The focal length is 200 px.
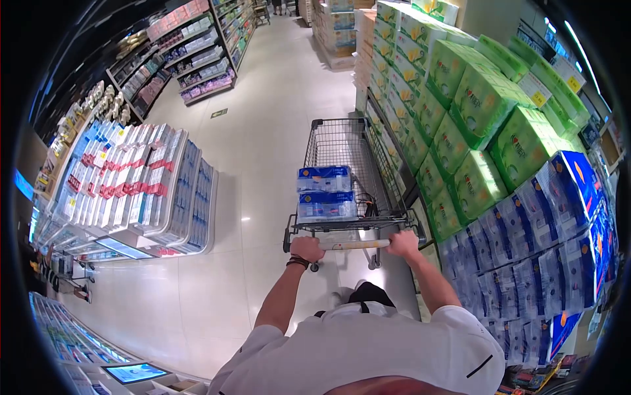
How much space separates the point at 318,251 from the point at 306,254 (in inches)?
1.73

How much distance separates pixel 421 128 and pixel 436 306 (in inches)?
33.70

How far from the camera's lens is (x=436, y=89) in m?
0.668

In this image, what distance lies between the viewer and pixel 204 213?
161.0 cm

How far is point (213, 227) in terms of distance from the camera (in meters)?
1.738

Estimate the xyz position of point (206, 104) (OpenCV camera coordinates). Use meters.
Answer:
(-1.883, -1.651, 2.591)

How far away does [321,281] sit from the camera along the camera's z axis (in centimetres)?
153.7

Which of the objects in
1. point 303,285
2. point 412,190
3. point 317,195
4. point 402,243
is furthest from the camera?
point 303,285

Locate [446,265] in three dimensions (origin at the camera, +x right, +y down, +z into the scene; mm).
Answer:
(642, 308, 877)

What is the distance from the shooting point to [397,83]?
3.277 ft

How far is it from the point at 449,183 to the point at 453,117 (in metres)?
0.290

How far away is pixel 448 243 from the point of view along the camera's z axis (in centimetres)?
84.2

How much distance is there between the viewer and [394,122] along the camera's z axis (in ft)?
3.933

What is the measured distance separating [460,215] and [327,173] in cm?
59.0

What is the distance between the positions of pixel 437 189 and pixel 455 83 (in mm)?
519

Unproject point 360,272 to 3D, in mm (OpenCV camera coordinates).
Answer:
(298, 520, 1511)

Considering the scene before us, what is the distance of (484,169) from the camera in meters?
0.535

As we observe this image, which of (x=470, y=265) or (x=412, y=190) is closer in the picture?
(x=470, y=265)

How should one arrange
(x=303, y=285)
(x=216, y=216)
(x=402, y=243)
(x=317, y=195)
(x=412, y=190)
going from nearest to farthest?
(x=402, y=243), (x=317, y=195), (x=412, y=190), (x=303, y=285), (x=216, y=216)

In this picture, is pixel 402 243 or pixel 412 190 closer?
pixel 402 243

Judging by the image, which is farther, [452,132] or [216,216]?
[216,216]

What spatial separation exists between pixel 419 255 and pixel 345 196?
0.330 metres

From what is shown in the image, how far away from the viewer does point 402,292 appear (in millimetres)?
1491
